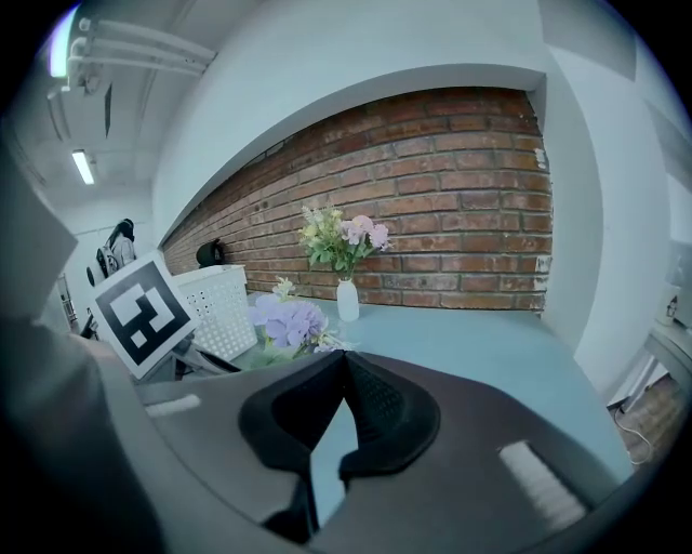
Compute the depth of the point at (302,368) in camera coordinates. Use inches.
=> 3.1
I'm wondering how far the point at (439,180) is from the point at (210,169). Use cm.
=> 106.2
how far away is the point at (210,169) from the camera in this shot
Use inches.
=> 25.4
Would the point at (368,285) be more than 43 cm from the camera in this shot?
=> yes
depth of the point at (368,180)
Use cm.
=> 47.6
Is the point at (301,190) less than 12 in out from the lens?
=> no
